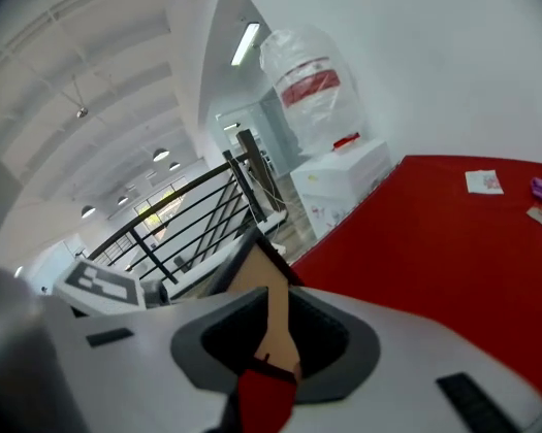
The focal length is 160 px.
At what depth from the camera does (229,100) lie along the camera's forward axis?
3.599 m

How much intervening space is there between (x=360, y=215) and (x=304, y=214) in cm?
180.0

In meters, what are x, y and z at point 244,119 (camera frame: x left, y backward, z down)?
(0.848, -4.317, -3.024)

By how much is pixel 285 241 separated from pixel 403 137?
149.3 centimetres

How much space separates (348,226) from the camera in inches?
12.54

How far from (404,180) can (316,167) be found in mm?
274

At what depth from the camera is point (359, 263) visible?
0.756 feet

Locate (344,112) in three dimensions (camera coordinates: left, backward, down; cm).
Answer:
(-22.2, -39.2, -31.5)

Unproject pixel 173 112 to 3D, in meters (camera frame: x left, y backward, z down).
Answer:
(3.211, -4.058, -3.373)

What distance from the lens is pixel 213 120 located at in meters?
3.578

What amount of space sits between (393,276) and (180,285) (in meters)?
2.234

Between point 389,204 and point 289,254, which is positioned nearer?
point 389,204

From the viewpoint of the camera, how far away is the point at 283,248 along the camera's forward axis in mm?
1627

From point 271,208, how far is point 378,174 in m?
1.945

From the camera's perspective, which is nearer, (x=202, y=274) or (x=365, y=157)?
(x=365, y=157)

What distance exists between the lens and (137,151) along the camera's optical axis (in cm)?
414.6

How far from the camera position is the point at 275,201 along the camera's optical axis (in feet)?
6.956

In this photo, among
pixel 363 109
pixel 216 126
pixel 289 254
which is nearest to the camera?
pixel 363 109

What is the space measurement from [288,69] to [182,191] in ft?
5.218

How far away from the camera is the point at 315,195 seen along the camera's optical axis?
0.570 metres

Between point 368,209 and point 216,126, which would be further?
point 216,126

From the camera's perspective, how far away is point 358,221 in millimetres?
316

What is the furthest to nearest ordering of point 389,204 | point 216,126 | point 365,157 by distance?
point 216,126, point 365,157, point 389,204
